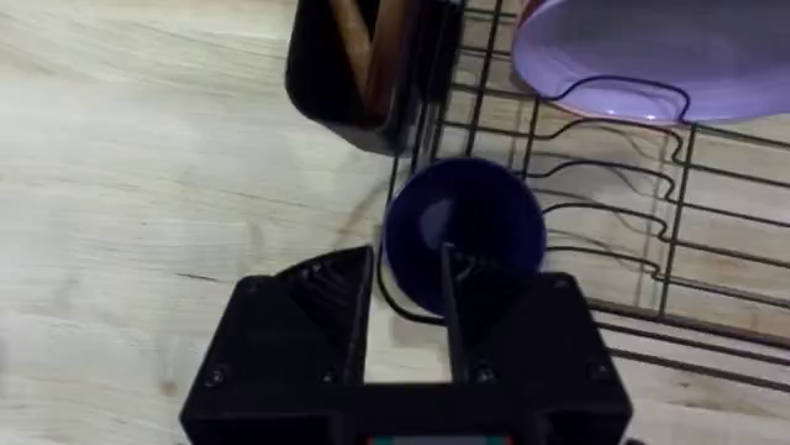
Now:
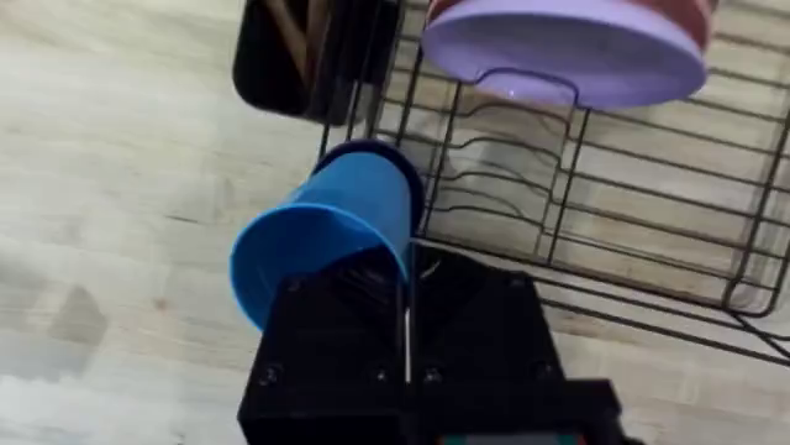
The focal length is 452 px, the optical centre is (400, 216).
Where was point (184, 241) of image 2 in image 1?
[199, 305]
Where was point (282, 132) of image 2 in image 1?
[322, 167]
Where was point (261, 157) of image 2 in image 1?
[296, 198]
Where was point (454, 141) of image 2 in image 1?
[536, 169]
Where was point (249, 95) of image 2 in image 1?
[304, 107]
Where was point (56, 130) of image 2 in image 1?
[45, 174]
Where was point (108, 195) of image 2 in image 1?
[105, 251]
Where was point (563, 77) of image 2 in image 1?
[669, 83]
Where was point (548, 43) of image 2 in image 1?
[666, 40]
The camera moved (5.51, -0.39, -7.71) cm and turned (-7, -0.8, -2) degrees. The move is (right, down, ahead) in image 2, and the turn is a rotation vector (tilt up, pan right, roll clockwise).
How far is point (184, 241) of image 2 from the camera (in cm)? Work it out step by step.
In image 1: (199, 305)
Lens distortion: small
Without the rotation = (199, 305) rotated by (7, 0.8, 2) degrees = (208, 242)
Parallax in x = 208 - 184 = 24 px
Pixels from centre = 208 - 400 = -192 px
Depth = (focal length × move right - pixels from centre × move ahead) / parallax = (452 × 5.51 - (-192) × (-7.71)) / 24 = (2490.52 - 1480.32) / 24 = 1010.2 / 24 = 42.1 cm
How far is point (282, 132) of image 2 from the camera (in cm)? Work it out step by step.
In image 1: (322, 167)
Lens distortion: small
Without the rotation = (322, 167) rotated by (7, 0.8, 2) degrees = (330, 108)
Parallax in x = 330 - 282 = 48 px
Pixels from centre = 330 - 400 = -70 px
Depth = (focal length × move right - pixels from centre × move ahead) / parallax = (452 × 5.51 - (-70) × (-7.71)) / 48 = (2490.52 - 539.7) / 48 = 1950.82 / 48 = 40.6 cm
